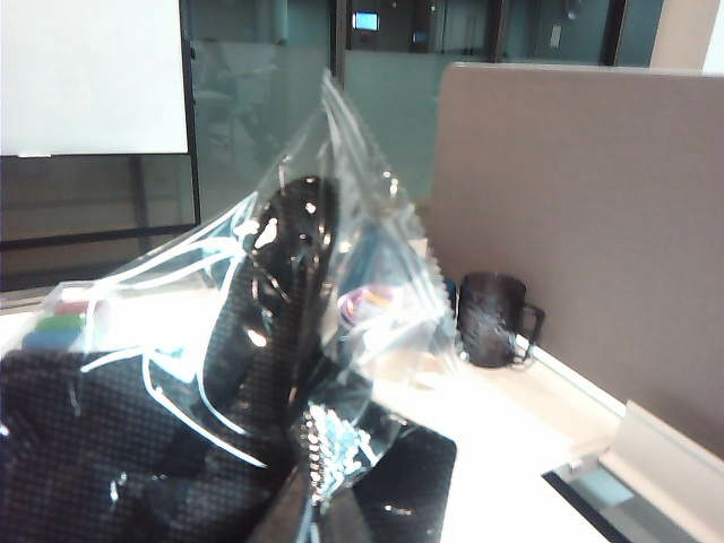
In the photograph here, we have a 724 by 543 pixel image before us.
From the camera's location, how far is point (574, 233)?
1.809ft

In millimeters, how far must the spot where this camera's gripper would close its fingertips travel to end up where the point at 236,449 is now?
19

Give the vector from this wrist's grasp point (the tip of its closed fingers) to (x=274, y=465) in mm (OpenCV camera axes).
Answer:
(-10, 2, 6)

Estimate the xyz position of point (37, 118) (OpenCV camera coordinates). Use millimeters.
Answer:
(-1319, -605, 2059)

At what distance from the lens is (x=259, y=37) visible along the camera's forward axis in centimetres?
260.9

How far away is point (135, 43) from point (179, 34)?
18.1cm

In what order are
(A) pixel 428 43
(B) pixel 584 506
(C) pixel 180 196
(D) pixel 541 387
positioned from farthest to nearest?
(A) pixel 428 43 → (C) pixel 180 196 → (D) pixel 541 387 → (B) pixel 584 506

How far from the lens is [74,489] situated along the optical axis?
0.099 metres

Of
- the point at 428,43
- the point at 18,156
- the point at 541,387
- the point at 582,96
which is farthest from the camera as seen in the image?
the point at 428,43

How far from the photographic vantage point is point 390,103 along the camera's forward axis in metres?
3.034

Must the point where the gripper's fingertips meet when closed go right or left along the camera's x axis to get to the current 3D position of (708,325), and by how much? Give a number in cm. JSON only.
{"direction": "right", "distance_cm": 29.4}

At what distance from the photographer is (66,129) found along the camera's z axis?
2.114 m

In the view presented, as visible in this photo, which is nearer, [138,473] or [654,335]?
[138,473]

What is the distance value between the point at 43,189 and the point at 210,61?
0.974 m

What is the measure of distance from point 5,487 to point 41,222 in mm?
2653

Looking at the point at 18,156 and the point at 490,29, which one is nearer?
the point at 18,156

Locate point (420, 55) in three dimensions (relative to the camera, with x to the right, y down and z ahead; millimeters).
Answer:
(302, -1251, 3020)

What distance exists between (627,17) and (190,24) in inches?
100.75

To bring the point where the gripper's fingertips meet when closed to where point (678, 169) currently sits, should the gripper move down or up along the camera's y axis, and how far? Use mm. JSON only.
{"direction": "up", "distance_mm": 123}

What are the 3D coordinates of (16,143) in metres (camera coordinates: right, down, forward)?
(-1.404, -0.505, 2.055)

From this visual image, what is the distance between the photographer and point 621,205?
494 millimetres

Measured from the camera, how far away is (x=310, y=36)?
271.7 centimetres

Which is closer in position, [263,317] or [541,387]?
[263,317]

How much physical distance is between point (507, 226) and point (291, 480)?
1.963 feet

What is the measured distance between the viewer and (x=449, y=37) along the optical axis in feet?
10.032

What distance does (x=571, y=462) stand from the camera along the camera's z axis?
47.6 centimetres

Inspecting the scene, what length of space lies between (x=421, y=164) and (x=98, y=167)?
181.1 cm
